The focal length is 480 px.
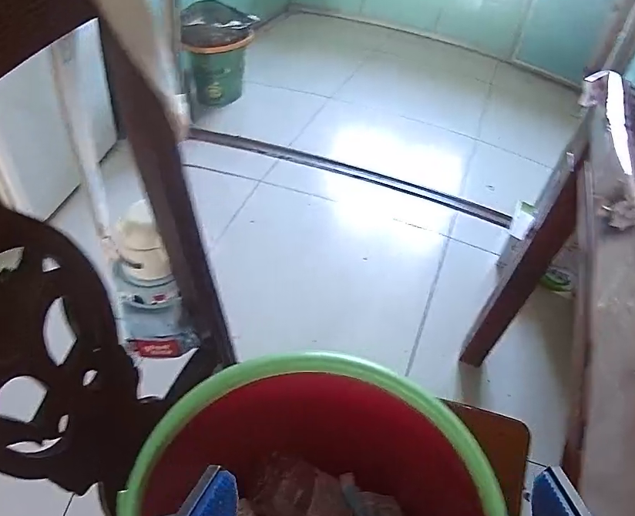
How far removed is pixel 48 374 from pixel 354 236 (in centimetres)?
108.1

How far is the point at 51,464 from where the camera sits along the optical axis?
292mm

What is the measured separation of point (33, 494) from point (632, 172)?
118.0 centimetres

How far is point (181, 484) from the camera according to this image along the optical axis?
30.2 cm

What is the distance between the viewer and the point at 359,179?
1.491 meters

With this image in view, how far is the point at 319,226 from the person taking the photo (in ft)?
4.412

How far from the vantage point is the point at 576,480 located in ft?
0.723

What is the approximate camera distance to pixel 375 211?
1396 millimetres

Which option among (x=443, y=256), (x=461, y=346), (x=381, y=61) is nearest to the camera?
(x=461, y=346)

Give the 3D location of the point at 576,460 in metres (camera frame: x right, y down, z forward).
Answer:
(0.154, 0.117, 0.232)

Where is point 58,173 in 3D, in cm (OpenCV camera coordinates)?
(-82.4, -30.2, 133.9)

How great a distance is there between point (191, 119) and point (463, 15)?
152.0 centimetres

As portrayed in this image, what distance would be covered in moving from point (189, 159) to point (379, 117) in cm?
71.8

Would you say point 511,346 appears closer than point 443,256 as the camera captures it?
Yes

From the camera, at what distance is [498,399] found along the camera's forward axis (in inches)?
39.47

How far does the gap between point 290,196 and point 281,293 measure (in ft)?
1.189

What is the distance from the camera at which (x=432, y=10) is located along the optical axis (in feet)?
7.416

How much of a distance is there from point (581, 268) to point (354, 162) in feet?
4.036

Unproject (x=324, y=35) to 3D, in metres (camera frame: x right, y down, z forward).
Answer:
(0.001, -1.179, 2.298)

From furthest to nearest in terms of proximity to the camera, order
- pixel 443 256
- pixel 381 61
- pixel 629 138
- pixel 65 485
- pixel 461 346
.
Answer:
pixel 381 61, pixel 443 256, pixel 461 346, pixel 629 138, pixel 65 485

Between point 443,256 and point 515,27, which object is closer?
point 443,256

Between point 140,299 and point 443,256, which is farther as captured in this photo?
point 443,256

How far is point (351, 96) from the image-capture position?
6.083 feet
